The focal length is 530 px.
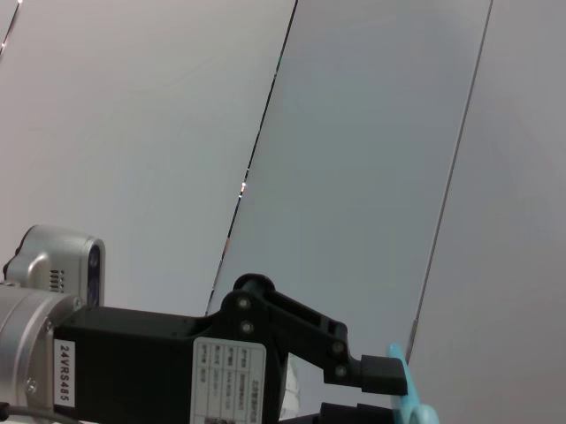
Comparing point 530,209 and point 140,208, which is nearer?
point 530,209

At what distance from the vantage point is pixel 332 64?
33.21 inches

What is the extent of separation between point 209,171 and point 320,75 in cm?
23.7

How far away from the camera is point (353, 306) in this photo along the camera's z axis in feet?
2.188

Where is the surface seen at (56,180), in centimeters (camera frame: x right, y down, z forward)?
(-31.5, -4.4, 73.1)

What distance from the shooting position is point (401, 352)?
1.956 feet

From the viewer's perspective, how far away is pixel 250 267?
839 millimetres

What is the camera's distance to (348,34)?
835mm

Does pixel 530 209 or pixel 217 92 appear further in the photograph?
pixel 217 92

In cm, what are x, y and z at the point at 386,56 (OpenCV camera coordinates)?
(13.7, -22.2, 76.0)

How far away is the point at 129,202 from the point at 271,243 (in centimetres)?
22.0

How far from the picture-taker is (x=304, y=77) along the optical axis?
2.902ft

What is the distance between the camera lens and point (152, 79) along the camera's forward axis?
0.804m

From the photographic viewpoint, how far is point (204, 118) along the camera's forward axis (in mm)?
862

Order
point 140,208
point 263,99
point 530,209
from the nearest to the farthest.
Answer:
point 530,209 < point 140,208 < point 263,99

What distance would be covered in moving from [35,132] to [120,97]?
12.7 cm

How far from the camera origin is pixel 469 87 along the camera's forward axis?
2.103ft

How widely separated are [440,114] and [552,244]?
0.218 m

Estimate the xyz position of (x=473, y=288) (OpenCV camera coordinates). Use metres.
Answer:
(0.192, 0.078, 0.560)

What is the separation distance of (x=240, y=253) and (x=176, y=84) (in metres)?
0.283

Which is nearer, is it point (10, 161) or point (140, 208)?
point (10, 161)

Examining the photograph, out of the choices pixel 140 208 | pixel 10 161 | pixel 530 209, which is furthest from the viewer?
pixel 140 208

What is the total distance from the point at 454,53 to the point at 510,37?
0.072m
